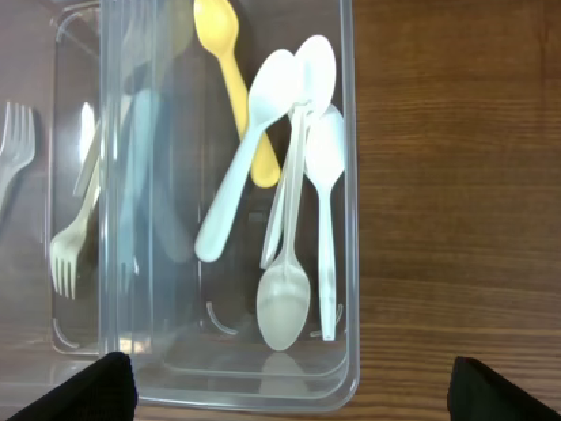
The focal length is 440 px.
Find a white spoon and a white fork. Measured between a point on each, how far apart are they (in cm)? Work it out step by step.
White spoon: at (275, 91), depth ~ 30.6 cm
White fork: at (18, 136), depth ~ 37.6 cm
Offset across the image ~ 22.4 cm
Depth offset = 37.6 - 30.6 = 7.0 cm
Straight-line distance = sqrt(offset across the image**2 + depth offset**2) = sqrt(22.4**2 + 7.0**2) = 23.5 cm
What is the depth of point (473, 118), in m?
0.300
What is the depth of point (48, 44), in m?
0.378
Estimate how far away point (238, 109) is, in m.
0.324
